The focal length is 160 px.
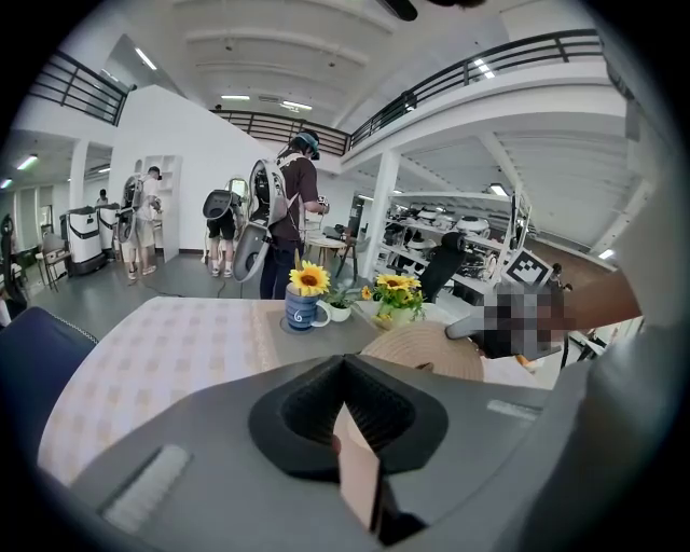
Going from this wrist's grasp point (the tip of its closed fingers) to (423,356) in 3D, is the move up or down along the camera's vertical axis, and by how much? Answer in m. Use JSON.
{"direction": "down", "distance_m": 0.081}

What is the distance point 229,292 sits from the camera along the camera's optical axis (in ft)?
5.735

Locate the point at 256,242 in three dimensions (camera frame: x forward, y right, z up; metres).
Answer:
(1.120, -0.667, 0.244)

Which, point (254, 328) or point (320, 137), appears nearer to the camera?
point (254, 328)

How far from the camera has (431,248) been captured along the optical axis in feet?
6.810

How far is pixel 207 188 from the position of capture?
2.219 m

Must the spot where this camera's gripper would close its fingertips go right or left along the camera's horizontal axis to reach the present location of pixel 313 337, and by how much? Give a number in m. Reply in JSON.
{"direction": "left", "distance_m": 0.072}

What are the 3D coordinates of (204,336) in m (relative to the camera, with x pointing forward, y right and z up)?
(0.289, -0.321, -0.143)

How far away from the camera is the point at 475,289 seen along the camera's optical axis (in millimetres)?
1260

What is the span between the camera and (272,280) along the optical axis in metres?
1.321

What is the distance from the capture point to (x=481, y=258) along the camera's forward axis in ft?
4.976

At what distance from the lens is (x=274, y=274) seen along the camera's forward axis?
1.302 m

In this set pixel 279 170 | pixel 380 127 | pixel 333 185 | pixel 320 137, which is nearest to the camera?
pixel 279 170

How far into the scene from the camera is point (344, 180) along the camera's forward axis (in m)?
5.347

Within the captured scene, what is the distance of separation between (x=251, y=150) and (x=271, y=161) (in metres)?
2.394

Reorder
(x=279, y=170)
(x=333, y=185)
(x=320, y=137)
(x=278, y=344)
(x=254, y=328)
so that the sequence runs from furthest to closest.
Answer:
(x=333, y=185) → (x=320, y=137) → (x=279, y=170) → (x=254, y=328) → (x=278, y=344)

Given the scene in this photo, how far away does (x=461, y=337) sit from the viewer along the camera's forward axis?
21.4 cm

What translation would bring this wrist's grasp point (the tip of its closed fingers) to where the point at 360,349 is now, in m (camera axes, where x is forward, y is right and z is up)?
(0.197, 0.024, -0.098)

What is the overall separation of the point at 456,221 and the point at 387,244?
1220 mm

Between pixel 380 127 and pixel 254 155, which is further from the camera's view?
pixel 380 127

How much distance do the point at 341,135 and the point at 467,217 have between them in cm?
457.6

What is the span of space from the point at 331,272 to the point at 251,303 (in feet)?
8.475

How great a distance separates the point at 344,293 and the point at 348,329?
8.4 centimetres

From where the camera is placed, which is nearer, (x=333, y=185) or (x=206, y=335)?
(x=206, y=335)

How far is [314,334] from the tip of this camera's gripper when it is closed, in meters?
0.238

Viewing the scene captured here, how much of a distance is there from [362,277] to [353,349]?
2.742 meters

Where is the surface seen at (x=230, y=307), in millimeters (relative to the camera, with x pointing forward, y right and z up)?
(410, -333, -97)
